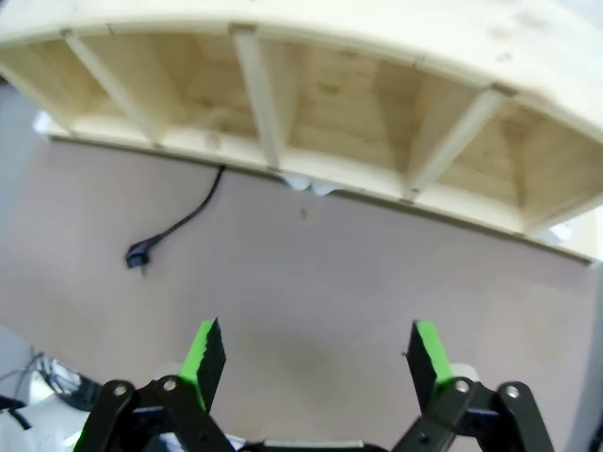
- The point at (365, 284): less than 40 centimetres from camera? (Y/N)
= N.
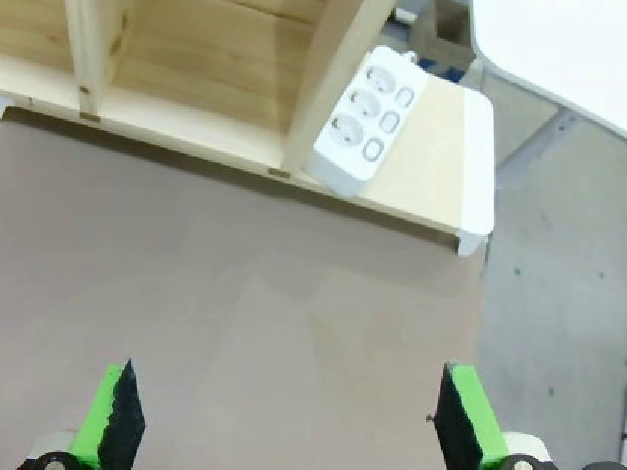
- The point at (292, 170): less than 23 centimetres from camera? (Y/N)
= N.
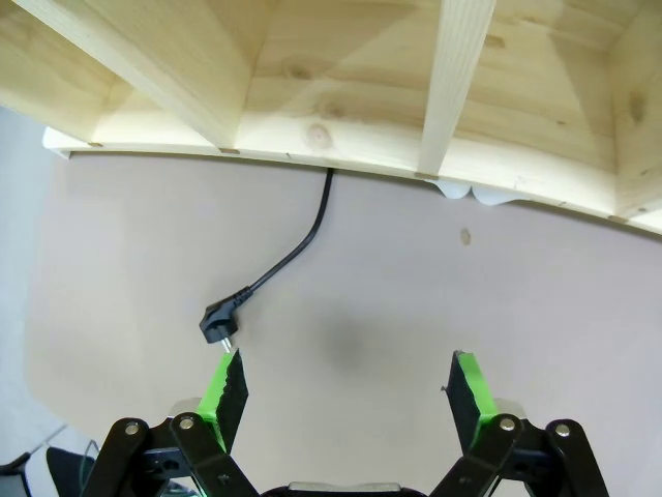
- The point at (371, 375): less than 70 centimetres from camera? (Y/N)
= Y.
